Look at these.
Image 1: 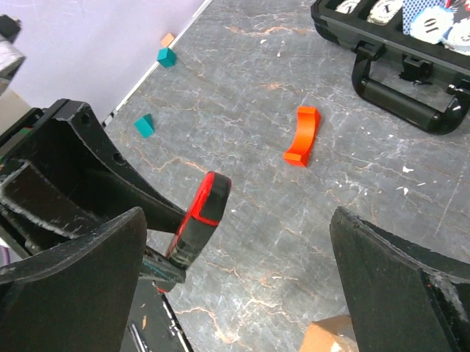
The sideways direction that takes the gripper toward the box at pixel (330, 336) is right.
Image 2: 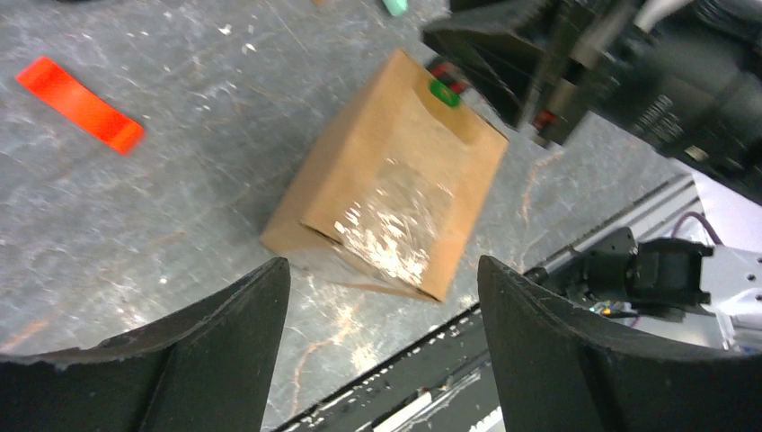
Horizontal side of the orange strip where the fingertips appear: right
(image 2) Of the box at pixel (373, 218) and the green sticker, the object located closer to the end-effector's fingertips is the box.
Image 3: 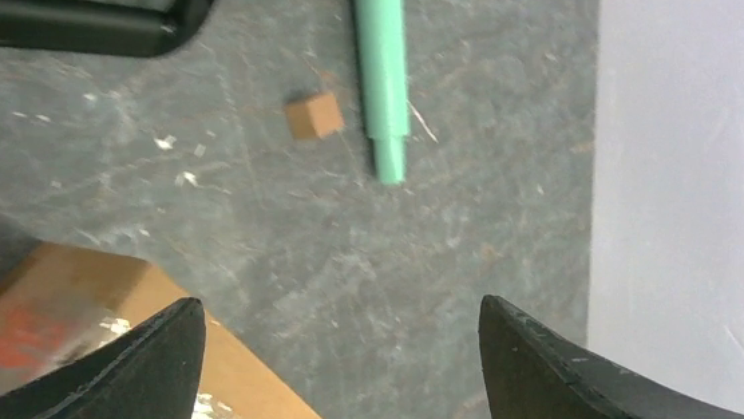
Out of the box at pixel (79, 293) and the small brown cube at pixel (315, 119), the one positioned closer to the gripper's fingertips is the box.
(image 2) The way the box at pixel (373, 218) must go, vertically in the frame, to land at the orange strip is up.
